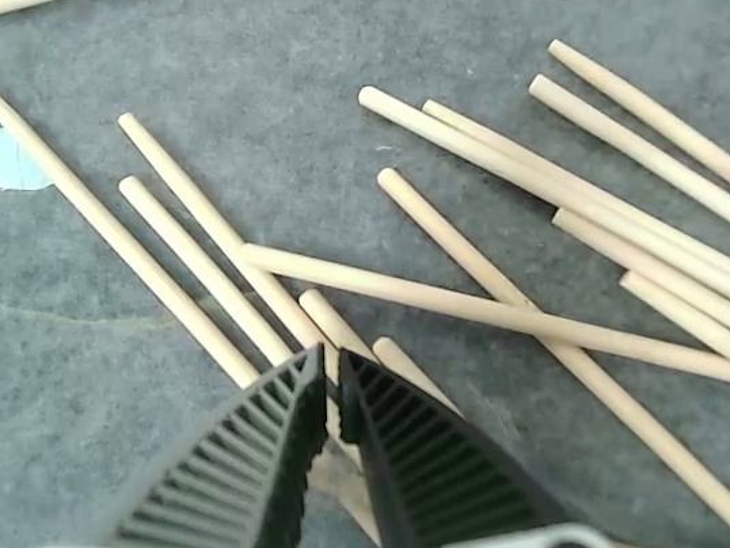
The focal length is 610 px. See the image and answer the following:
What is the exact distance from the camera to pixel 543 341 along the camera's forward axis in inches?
5.80

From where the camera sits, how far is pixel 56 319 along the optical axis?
152 mm

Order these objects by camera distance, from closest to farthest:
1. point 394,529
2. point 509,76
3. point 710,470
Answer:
point 394,529, point 710,470, point 509,76

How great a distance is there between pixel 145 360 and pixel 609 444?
111 millimetres

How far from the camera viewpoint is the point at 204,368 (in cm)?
14.8

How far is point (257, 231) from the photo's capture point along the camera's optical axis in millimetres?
157

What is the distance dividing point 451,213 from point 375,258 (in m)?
0.023

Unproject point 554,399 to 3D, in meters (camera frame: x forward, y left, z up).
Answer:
(0.145, -0.045, -0.030)

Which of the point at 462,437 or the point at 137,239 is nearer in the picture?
the point at 462,437

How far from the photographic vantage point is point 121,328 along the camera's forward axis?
0.496 feet

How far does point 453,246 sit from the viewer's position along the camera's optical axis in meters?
0.153

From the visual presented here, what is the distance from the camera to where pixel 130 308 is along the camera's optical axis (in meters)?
0.152

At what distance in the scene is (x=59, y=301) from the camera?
0.153 metres

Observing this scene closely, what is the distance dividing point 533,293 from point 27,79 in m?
0.147

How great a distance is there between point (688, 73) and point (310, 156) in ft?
0.343

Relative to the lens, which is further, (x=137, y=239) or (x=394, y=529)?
(x=137, y=239)

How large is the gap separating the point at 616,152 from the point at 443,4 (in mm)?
63

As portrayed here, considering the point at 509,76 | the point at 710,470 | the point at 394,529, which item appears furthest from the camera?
the point at 509,76

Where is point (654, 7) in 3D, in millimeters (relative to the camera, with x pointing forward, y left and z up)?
(170, -81, 74)

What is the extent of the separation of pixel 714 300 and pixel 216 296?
0.121 metres

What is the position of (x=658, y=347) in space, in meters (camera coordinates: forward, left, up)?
(0.144, -0.069, -0.017)

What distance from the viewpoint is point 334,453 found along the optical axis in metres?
0.141
